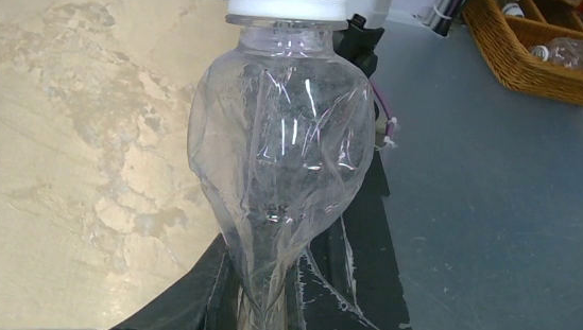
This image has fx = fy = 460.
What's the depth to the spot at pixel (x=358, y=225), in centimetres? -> 46.6
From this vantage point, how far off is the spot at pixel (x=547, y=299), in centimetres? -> 47.1
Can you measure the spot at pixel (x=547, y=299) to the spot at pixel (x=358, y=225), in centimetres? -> 21.2
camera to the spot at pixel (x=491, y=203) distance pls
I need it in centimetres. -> 54.1
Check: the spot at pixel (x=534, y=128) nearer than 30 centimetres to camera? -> no
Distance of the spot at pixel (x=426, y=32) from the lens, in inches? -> 30.2
